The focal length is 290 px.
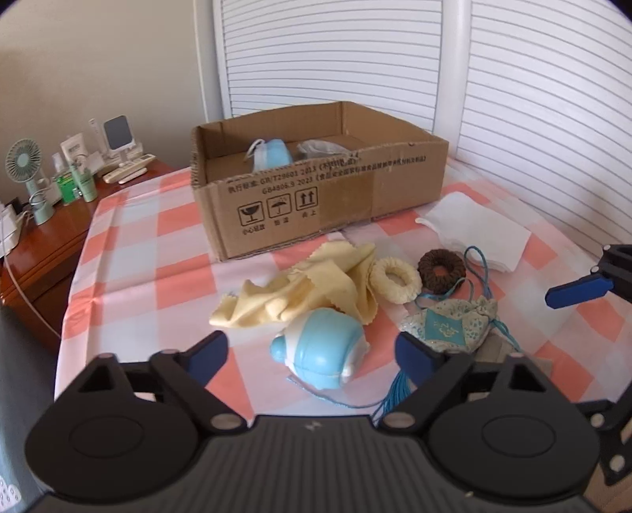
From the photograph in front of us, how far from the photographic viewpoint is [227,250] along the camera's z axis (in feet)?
0.816

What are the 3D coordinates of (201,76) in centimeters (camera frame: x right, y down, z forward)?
(-37.7, -64.3, 79.9)

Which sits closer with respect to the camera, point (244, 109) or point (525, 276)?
point (525, 276)

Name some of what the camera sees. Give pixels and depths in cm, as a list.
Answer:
- checked cloth (130, 257): 27.0 cm

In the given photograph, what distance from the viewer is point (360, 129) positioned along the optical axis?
428 mm

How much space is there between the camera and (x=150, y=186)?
39.3cm

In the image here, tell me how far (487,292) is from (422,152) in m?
0.146

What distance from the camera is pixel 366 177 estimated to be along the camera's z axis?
0.839ft

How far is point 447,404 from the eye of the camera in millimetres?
68

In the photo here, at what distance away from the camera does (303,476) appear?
41 mm

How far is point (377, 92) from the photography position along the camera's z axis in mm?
534

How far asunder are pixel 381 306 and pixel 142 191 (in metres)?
0.383

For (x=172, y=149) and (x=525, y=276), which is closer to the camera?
(x=525, y=276)

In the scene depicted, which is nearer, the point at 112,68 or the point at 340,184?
the point at 340,184

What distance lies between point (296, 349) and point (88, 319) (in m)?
0.199

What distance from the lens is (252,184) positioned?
218 millimetres

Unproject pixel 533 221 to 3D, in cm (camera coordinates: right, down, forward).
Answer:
(27.8, -5.6, 29.1)

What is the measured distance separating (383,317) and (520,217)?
246mm
